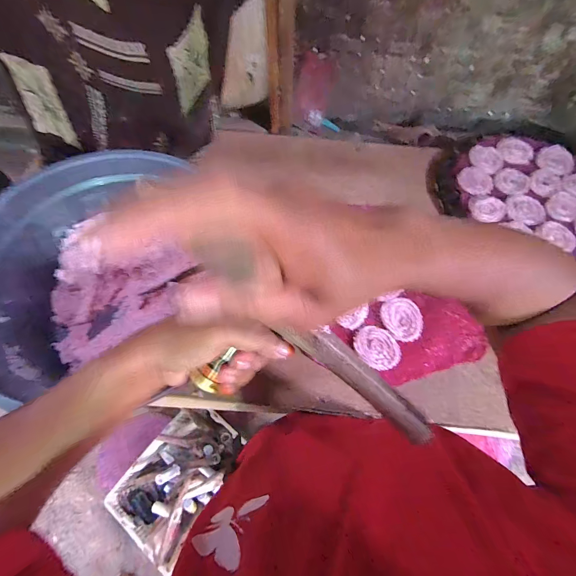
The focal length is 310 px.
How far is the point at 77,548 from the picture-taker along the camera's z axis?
1164 millimetres

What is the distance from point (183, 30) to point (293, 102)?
35.5 centimetres

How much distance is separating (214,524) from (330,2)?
0.949m

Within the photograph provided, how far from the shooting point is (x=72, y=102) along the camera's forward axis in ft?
2.047

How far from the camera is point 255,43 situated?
0.747m

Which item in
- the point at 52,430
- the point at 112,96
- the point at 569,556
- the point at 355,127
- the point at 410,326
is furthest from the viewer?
the point at 355,127

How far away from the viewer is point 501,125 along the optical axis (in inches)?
34.75

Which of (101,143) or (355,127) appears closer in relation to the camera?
(101,143)

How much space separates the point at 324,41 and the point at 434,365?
0.782 m

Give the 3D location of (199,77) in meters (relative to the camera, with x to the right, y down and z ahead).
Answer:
(-0.165, -0.390, 0.578)

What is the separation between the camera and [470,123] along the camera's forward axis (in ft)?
2.928

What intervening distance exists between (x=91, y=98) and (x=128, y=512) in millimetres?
1313

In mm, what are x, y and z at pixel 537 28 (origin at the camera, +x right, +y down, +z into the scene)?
(538, -557, 673)

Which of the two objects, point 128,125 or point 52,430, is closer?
point 52,430

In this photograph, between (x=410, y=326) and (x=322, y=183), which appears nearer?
(x=410, y=326)

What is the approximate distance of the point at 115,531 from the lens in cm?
121.7

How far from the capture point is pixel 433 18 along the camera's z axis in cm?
69.3

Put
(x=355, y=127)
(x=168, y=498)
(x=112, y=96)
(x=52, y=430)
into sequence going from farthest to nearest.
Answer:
1. (x=168, y=498)
2. (x=355, y=127)
3. (x=112, y=96)
4. (x=52, y=430)

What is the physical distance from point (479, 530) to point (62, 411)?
30.1 cm

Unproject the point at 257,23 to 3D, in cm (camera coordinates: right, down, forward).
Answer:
(-7.0, -60.5, 71.8)

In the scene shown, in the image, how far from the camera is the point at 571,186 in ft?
2.248

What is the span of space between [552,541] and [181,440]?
125.7 cm

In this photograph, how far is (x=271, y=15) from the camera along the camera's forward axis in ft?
2.062
